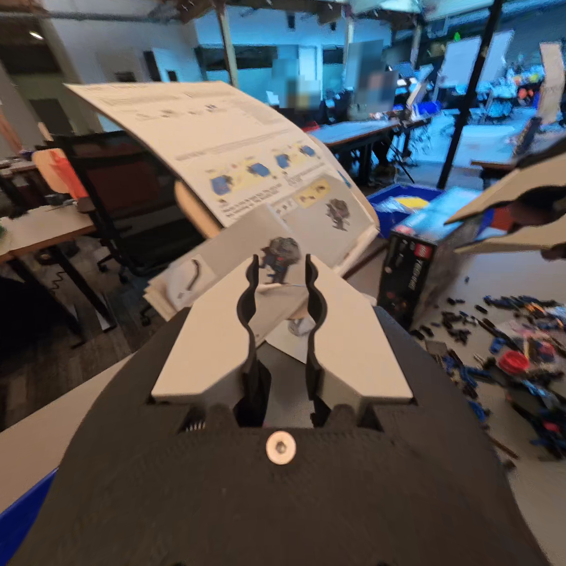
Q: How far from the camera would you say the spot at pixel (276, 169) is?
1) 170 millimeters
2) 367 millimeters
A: 2
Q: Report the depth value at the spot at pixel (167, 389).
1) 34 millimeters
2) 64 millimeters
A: 2
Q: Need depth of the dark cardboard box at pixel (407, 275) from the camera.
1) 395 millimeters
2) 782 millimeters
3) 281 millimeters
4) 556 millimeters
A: 1
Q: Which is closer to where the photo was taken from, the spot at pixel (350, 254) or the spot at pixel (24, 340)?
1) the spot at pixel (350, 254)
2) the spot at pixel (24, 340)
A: 1
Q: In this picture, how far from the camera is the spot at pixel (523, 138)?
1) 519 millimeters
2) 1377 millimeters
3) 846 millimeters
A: 2
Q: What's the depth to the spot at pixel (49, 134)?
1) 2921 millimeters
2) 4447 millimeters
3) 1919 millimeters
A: 1
